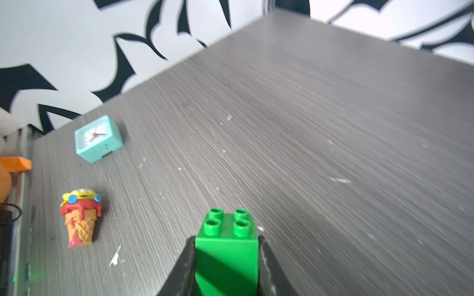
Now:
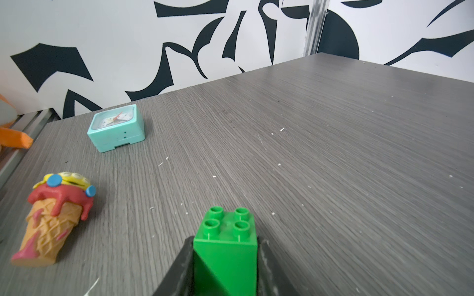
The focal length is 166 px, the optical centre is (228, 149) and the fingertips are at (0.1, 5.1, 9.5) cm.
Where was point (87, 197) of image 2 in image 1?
[96, 203]
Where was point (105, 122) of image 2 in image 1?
[86, 138]
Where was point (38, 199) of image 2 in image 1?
[67, 212]
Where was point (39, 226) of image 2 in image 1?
[75, 227]
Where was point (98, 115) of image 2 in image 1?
[79, 133]
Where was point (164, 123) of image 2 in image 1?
[136, 126]
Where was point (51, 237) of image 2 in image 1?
[85, 231]
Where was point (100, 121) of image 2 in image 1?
[82, 138]
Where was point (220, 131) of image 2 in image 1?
[182, 127]
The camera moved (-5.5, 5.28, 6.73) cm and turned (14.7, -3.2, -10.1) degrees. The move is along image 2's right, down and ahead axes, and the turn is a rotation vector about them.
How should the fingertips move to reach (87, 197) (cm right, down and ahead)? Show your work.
Same point in image 1: (96, 203)
Lens distortion: small, but non-square pixels can throw off triangulation
Depth by eye ~ 14.5 cm
Right of the camera ~ -12.3 cm
Down from the camera ~ 3.9 cm
Offset = (right, down, depth) - fingertips = (-12.3, 3.9, 14.5) - (0.1, 5.1, 9.5) = (-12.4, -1.2, 5.0) cm
Between the fingers? no
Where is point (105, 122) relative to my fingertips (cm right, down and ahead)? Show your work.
Same point in image 1: (86, 138)
Lens distortion: small
Without the rotation = (86, 138) rotated by (-14.7, 3.2, 10.1) degrees = (102, 157)
Disparity in y = 157 - 122 = 35 px
Pixels from centre = 157 - 149 = 8 px
Depth = (focal length * move down - pixels from centre * move ahead) / disparity = (166 * 5.28 - 8 * 6.73) / 35 = (876.48 - 53.84) / 35 = 822.64 / 35 = 23.5 cm
Right of the camera ~ -17.4 cm
Down from the camera ~ -3.5 cm
Offset = (right, down, depth) - fingertips = (-17.4, -3.5, 23.5) - (0.1, 5.1, 9.5) = (-17.5, -8.6, 14.0) cm
Between the fingers? no
